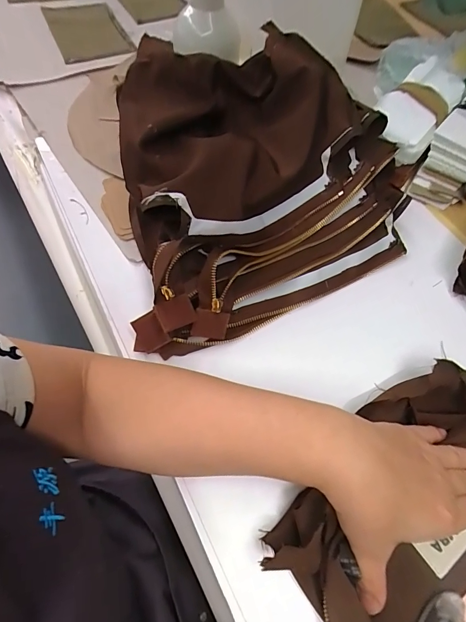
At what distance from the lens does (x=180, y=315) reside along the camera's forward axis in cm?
33.5

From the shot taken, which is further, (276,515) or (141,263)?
(141,263)

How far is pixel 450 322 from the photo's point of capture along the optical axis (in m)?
0.40

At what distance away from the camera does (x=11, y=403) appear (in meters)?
0.24

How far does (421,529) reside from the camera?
0.24 m

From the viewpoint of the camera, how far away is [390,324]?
0.40 metres

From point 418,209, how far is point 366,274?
12.4 centimetres

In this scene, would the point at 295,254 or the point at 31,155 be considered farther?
the point at 31,155

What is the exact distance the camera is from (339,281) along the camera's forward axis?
0.40 meters

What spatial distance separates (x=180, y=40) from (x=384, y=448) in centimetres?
56.6

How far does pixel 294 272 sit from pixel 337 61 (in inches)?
14.49

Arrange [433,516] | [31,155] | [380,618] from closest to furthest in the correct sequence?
[433,516] < [380,618] < [31,155]

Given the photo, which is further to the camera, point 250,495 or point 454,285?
point 454,285

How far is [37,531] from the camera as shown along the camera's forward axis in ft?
0.67

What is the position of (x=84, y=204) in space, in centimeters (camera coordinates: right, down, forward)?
(-17.8, -12.7, 44.6)

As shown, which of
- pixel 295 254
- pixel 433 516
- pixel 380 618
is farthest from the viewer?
pixel 295 254

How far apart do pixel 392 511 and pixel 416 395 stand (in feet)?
0.38

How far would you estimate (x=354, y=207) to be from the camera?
0.43m

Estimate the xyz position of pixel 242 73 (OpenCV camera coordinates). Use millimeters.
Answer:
(12, -285, 448)

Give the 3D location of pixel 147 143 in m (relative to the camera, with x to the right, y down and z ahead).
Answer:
(-0.074, -0.146, 0.326)

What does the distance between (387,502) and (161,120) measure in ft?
1.17

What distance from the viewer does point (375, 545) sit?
25.0 cm

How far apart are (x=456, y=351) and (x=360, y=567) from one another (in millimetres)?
236
